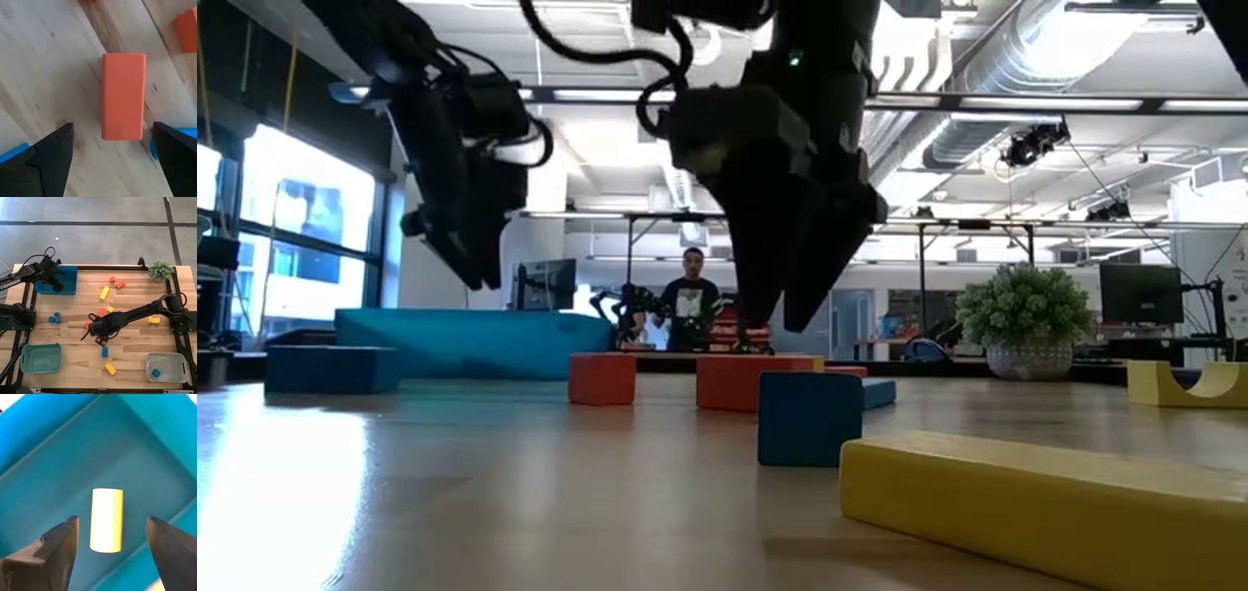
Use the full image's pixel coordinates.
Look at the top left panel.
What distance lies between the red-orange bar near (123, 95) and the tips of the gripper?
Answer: ~1.0 in
